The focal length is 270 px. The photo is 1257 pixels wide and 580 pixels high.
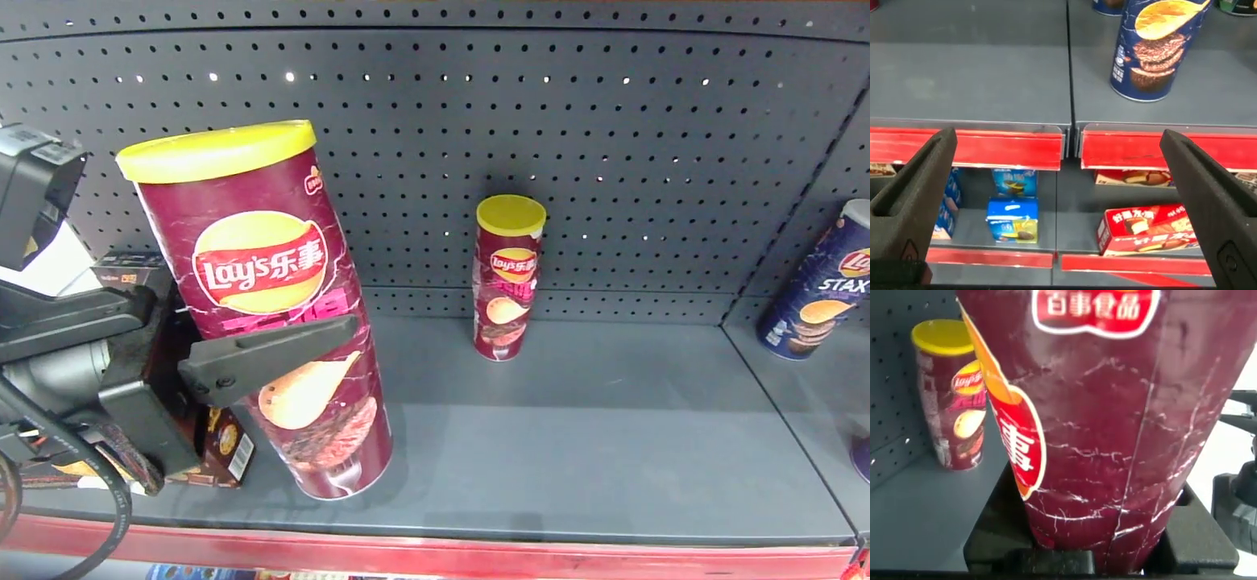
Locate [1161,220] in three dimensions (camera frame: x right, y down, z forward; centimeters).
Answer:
(16.5, 12.8, 46.5)

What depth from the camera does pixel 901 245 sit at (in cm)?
7.0

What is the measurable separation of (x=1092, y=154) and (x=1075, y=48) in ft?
0.457

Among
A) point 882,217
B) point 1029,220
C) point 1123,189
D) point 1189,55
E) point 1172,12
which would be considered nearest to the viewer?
point 882,217

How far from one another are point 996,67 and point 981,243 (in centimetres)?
35.0

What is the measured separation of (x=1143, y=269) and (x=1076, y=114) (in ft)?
1.353

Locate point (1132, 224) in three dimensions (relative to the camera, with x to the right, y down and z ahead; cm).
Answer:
(11.5, 13.5, 45.8)

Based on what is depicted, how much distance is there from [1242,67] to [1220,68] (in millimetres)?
25

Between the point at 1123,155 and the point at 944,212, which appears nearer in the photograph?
the point at 1123,155

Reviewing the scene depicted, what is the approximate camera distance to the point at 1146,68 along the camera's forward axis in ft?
0.771

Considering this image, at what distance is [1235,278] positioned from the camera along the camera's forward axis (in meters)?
0.080

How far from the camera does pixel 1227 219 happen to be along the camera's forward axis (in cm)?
8.3

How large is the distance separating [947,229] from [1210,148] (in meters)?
0.440

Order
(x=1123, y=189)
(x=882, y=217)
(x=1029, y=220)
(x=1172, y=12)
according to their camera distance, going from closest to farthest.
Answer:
1. (x=882, y=217)
2. (x=1172, y=12)
3. (x=1029, y=220)
4. (x=1123, y=189)

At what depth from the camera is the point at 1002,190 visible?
0.539 metres

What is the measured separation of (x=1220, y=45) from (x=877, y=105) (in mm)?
383

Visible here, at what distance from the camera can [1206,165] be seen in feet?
0.338

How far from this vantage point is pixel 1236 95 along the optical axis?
0.273 meters

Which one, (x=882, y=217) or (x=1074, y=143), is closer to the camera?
(x=882, y=217)

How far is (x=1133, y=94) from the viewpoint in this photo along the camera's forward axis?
0.844 ft

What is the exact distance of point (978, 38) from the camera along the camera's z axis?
32.7 centimetres

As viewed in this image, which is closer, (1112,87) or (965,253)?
(1112,87)

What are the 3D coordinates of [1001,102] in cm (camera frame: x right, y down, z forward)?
(-6.1, -4.2, 25.8)
